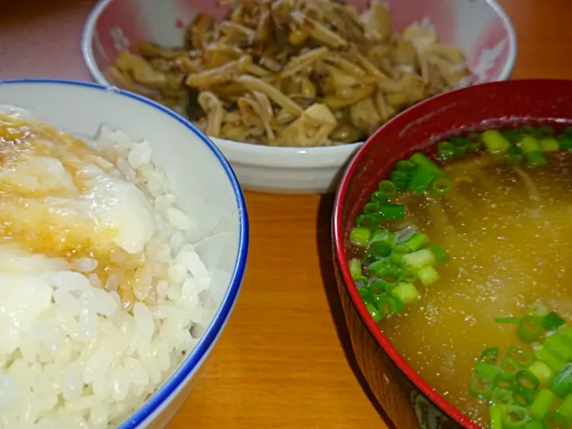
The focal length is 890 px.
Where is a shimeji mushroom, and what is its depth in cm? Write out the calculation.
Pixel: (309, 128)
Opposite edges: (276, 144), (333, 114)
Apparent size = √((333 − 276)² + (144 − 114)²) = 64 px
Real size ≈ 2.1 cm
Depth = focal length × real size ÷ apparent size = 890 × 2.1 ÷ 64 = 29.2 cm
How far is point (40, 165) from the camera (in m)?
0.23
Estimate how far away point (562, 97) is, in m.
0.26
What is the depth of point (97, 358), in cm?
21.6
